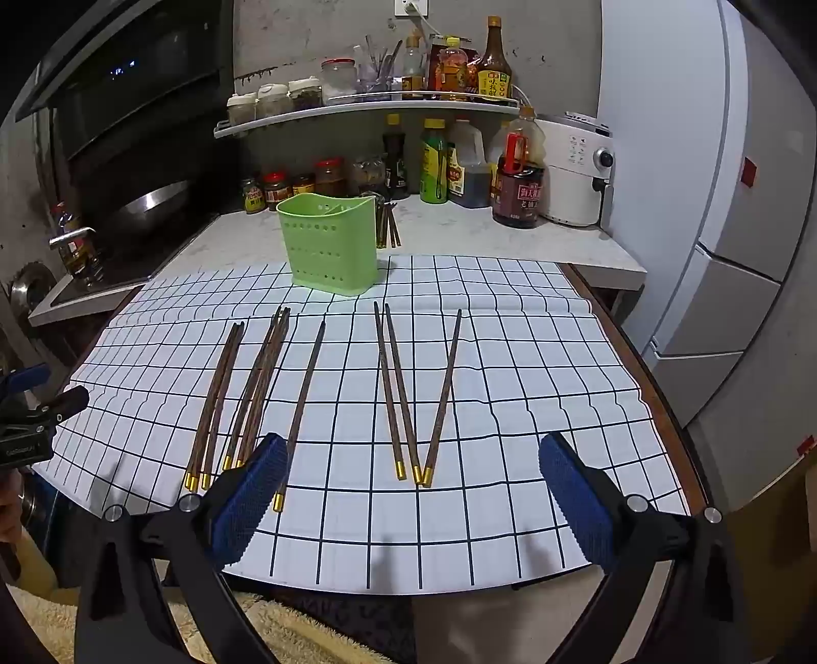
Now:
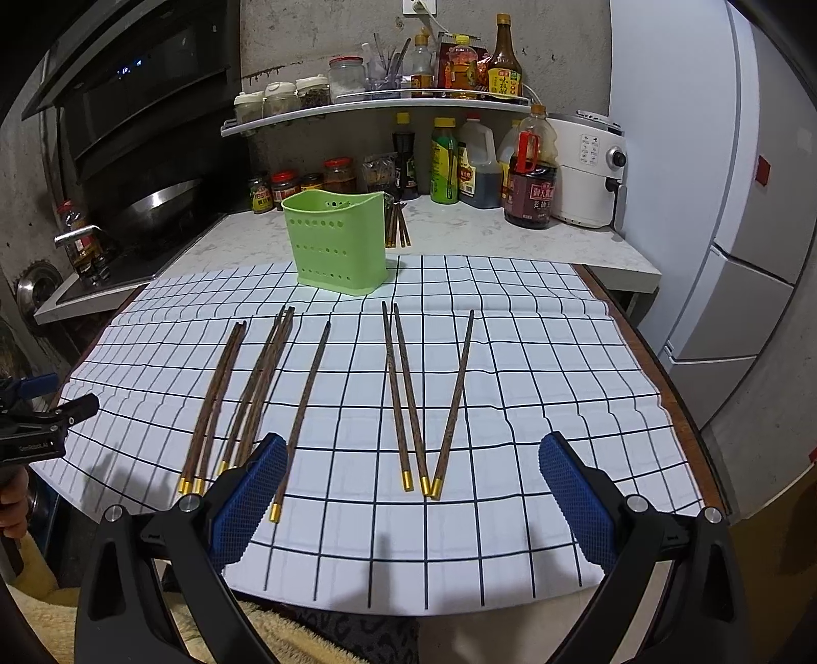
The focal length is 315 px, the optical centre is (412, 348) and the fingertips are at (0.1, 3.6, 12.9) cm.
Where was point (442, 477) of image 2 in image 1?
[432, 466]
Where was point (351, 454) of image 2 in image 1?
[347, 447]
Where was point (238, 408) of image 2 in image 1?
[239, 406]
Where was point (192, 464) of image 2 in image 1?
[197, 460]
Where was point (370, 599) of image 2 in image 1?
[369, 581]
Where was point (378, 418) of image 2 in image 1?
[372, 412]
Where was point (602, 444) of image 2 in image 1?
[583, 435]
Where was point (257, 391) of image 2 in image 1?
[256, 389]
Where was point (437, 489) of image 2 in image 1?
[428, 477]
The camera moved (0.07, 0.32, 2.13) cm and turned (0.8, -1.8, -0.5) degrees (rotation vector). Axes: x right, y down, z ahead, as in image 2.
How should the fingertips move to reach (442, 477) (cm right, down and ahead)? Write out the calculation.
Same point in image 1: (432, 466)
Lens distortion: small
Without the rotation = (432, 466) rotated by (-0.8, 1.8, 0.5) degrees = (441, 472)
Shift in y = 472 - 477 = -5 px, too small to triangulate
Estimated depth ≈ 24.0 cm
Right of the camera ≈ 2.4 cm
Down from the camera ≈ 10.4 cm
From the fingertips = (right, down, depth) - fingertips = (2.4, 10.4, 24.0) - (0.1, 3.6, 12.9) = (2.3, 6.8, 11.1) cm
Would the fingertips close on that exact spot? no
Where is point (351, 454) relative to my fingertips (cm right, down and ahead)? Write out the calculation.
Same point in image 1: (347, 447)
Lens distortion: small
Without the rotation = (347, 447) rotated by (-0.8, 1.8, 0.5) degrees = (356, 451)
Shift in x = 356 - 351 = 5 px, too small to triangulate
Estimated depth ≈ 26.1 cm
Right of the camera ≈ -5.4 cm
Down from the camera ≈ 9.3 cm
From the fingertips = (right, down, depth) - fingertips = (-5.4, 9.3, 26.1) - (0.1, 3.6, 12.9) = (-5.5, 5.7, 13.2) cm
Would the fingertips close on that exact spot? no
